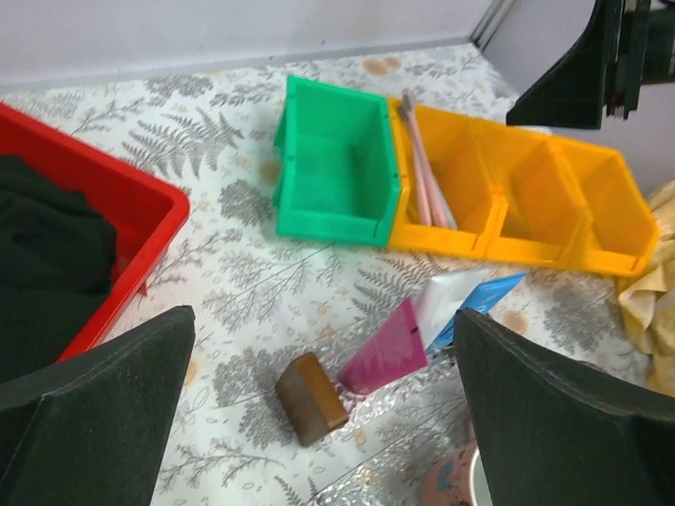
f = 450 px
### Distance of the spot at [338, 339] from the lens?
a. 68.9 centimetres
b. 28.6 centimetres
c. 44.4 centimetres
c

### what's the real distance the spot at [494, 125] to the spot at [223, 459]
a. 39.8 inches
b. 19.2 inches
b

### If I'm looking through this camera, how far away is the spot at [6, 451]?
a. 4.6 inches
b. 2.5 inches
b

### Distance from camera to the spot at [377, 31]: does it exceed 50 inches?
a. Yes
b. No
b

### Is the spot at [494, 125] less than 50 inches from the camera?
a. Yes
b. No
a

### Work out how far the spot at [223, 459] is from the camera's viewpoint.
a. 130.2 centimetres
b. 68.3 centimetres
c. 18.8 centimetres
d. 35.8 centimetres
d

